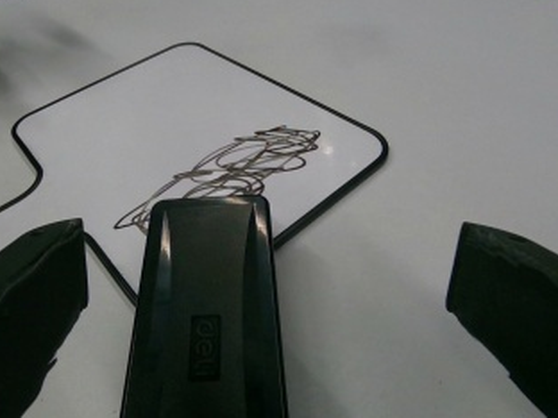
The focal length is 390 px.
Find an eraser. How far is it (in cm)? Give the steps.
Pixel: (206, 302)
Opposite edges: (136, 306), (276, 306)
Span in the image = 276 − 136 = 140 px
Real span ≈ 4.8 cm
Depth = focal length × real span ÷ span in the image = 390 × 4.8 ÷ 140 = 13.4 cm
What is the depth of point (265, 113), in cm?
24.9
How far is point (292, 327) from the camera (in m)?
0.16
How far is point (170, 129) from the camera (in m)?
0.25
